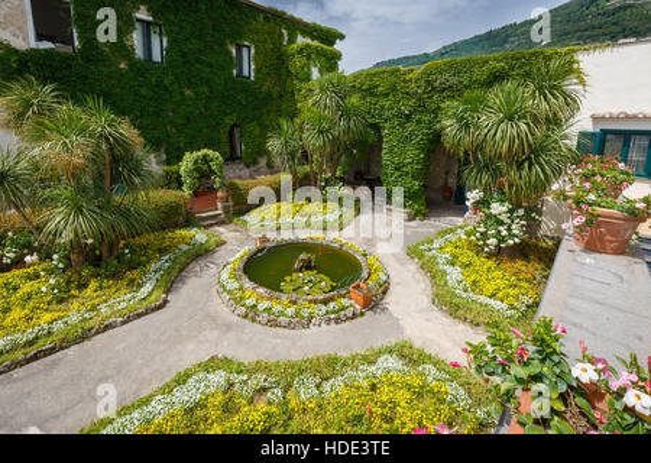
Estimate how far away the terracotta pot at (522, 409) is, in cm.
262.3
